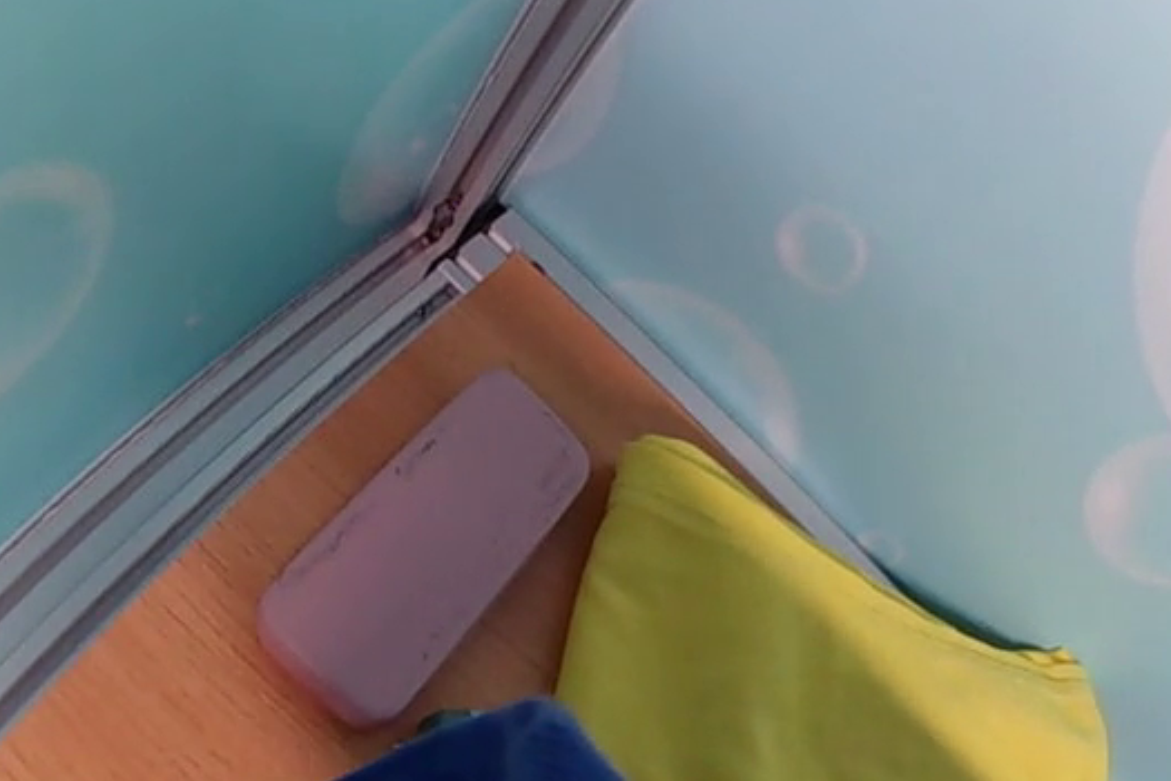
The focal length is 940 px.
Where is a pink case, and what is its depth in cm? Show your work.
Pixel: (402, 570)
Opposite edges: (362, 488), (490, 603)
Apparent size = √((490 - 362)² + (603 - 488)²) = 172 px
Actual size ≈ 6.8 cm
Depth = focal length · actual size / apparent size = 940 · 6.8 / 172 = 37.2 cm
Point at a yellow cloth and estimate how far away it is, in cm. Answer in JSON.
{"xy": [862, 777], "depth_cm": 41.8}
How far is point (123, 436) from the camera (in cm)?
38.5
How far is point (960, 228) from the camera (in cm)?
41.3
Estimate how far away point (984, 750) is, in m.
0.453
